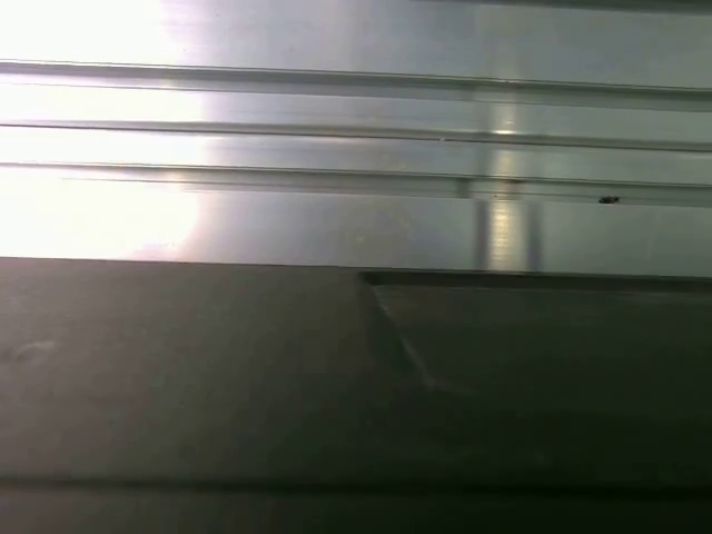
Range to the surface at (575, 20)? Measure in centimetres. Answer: 18.6 centimeters.
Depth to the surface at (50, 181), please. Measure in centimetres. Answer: 19.5 centimeters.
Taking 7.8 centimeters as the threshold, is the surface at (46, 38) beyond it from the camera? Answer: Yes.
